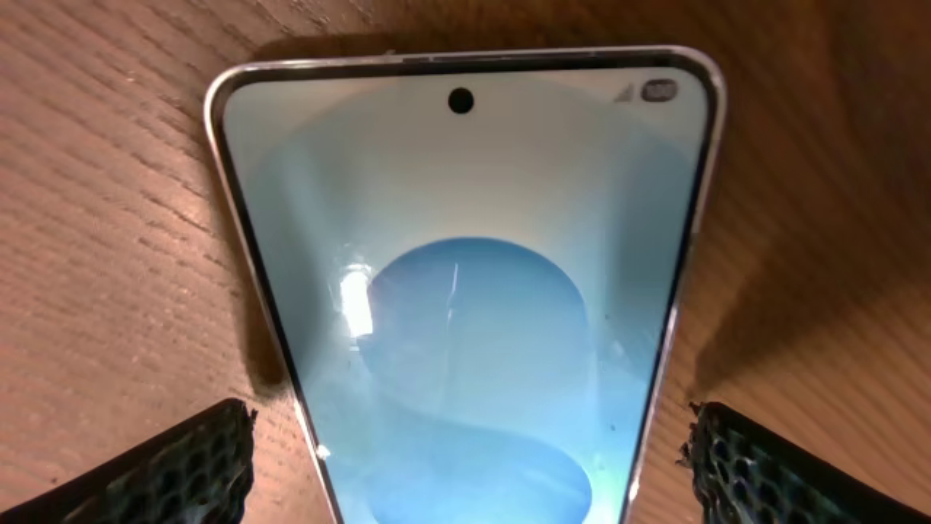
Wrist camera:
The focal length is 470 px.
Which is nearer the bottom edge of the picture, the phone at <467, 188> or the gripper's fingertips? The gripper's fingertips
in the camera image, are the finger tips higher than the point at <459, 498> Yes
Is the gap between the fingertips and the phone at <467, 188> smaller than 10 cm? Yes
